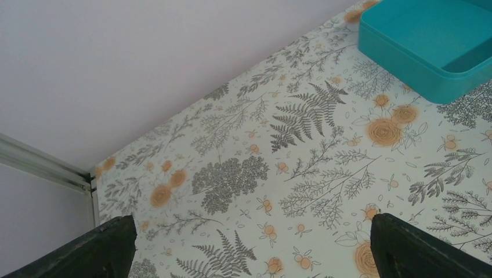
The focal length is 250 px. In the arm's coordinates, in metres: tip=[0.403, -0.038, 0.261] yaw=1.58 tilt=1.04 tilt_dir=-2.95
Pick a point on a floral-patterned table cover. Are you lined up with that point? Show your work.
Floral-patterned table cover: pixel (313, 147)
Where the gripper would land, going straight down: (316, 276)
Error right in the picture: about 0.021 m
Error up in the picture: about 0.171 m
Picture right, in the arm's axes = (cos(yaw), sin(yaw)) = (cos(1.58), sin(1.58)) = (-0.009, 1.000)
Picture up, in the arm's axes = (-sin(yaw), cos(yaw)) = (-1.000, -0.009)
Move = error right * picture right + error up * picture up = 0.021 * (-0.009, 1.000) + 0.171 * (-1.000, -0.009) = (-0.171, 0.019) m
New position = tip + move = (0.403, -0.038) + (-0.171, 0.019) = (0.232, -0.019) m
Length of the move = sqrt((-0.171)^2 + 0.019^2) = 0.172 m
Lined up (within 0.02 m)? 0.172 >= 0.02, so no
